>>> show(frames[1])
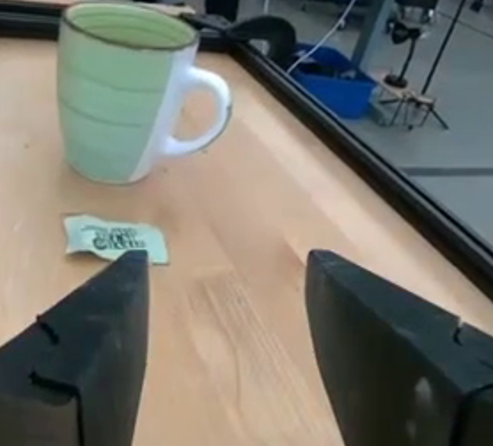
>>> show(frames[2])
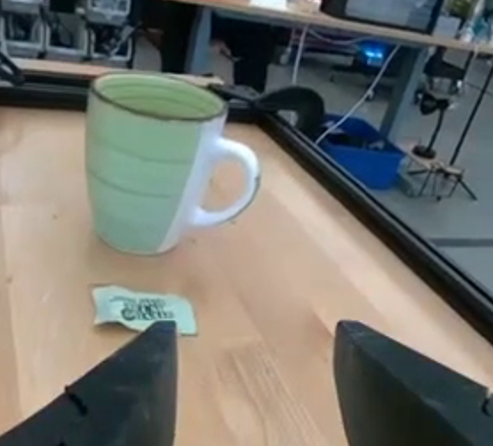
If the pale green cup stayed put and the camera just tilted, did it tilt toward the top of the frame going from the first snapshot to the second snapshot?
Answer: Yes
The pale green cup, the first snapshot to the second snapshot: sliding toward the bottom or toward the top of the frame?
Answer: Toward the bottom
